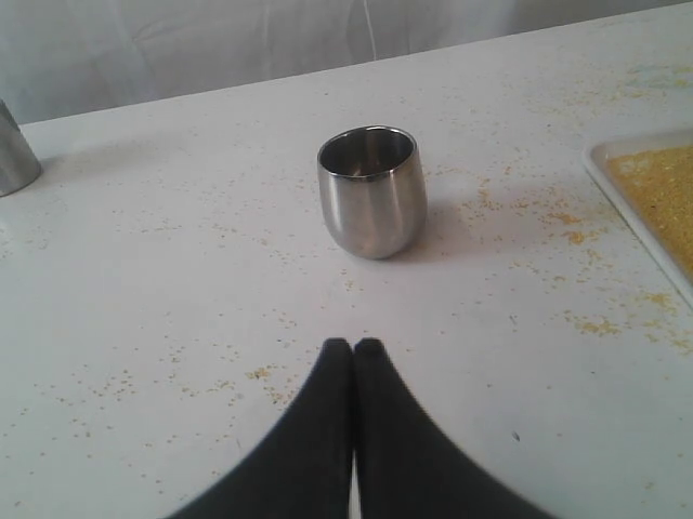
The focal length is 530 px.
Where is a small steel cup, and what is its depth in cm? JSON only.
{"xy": [381, 159], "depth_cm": 38.6}
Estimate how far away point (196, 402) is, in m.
0.299
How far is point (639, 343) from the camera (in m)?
0.288
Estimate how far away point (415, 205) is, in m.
0.350
